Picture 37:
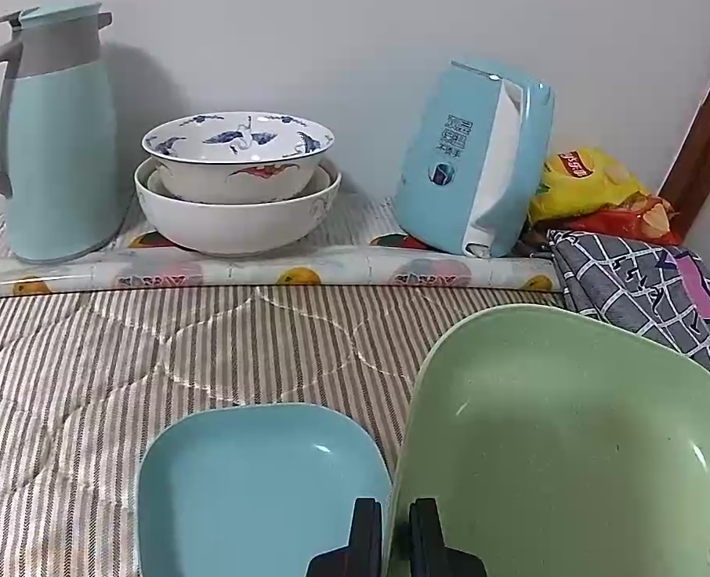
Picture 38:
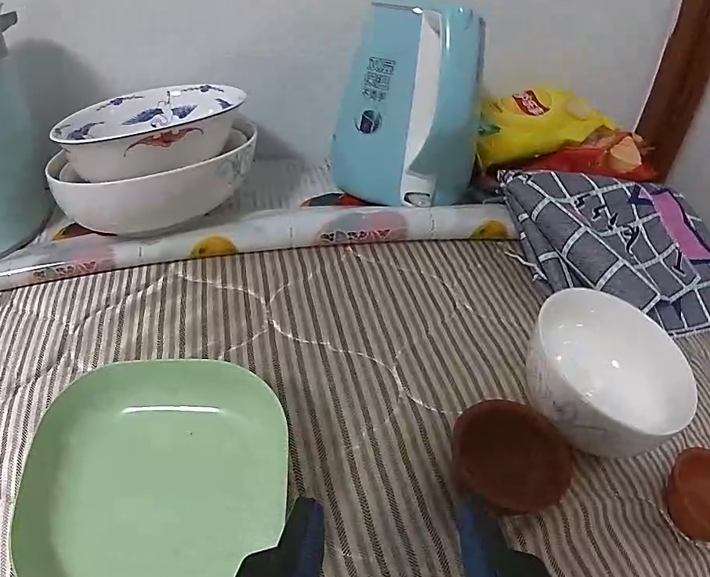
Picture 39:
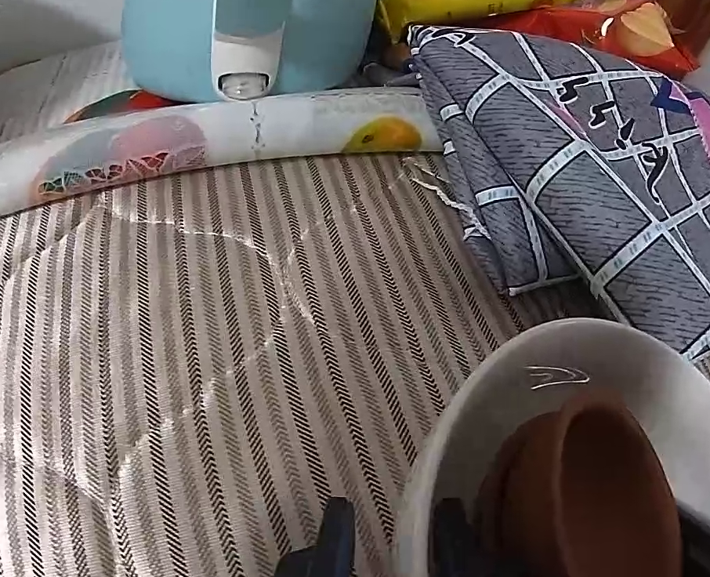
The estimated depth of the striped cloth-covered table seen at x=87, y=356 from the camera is 15.0 cm.
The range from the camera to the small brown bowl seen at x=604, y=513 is 10.7 cm.
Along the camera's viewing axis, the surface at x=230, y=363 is 15.9 cm out.
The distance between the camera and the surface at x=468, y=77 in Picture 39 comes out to 18.8 cm.
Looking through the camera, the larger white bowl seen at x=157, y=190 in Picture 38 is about 33.6 cm away.
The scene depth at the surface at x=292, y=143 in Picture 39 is 21.2 cm.
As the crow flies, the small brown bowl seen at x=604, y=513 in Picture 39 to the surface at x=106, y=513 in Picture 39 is 14.6 cm.
